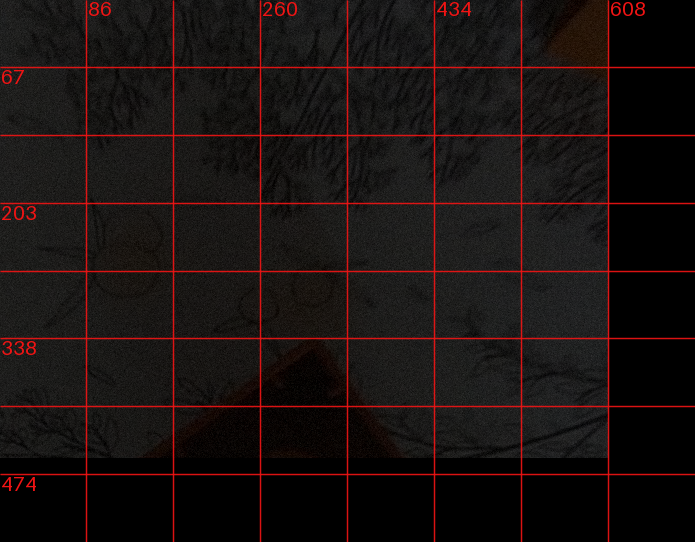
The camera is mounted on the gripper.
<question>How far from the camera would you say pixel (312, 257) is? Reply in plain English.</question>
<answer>In camera coordinates, pixel (312, 257) has a depth of 13.2 cm.</answer>
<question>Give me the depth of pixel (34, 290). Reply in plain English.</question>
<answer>In this image, the depth of pixel (34, 290) is roughly 12.8 cm.</answer>
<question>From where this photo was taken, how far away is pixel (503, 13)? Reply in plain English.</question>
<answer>From the lens, pixel (503, 13) is about 14.1 cm away.</answer>
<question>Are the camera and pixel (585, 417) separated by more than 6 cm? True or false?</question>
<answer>true</answer>
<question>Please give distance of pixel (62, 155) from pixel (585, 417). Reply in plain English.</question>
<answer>Straight-line distance, pixel (62, 155) to pixel (585, 417): 9.5 cm.</answer>
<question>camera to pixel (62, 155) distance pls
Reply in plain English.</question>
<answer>The camera's distance to pixel (62, 155) comes out to 13.3 cm.</answer>
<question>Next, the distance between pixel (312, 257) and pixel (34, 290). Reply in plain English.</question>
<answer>The vector from pixel (312, 257) to pixel (34, 290) has a length of 4.6 cm.</answer>
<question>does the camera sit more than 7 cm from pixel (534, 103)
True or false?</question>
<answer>true</answer>
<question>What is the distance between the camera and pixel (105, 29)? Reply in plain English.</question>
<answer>The range from the camera to pixel (105, 29) is 13.7 cm.</answer>
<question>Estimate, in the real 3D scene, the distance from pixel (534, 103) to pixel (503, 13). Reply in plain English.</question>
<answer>The segment joining pixel (534, 103) and pixel (503, 13) has a length of 1.6 cm.</answer>
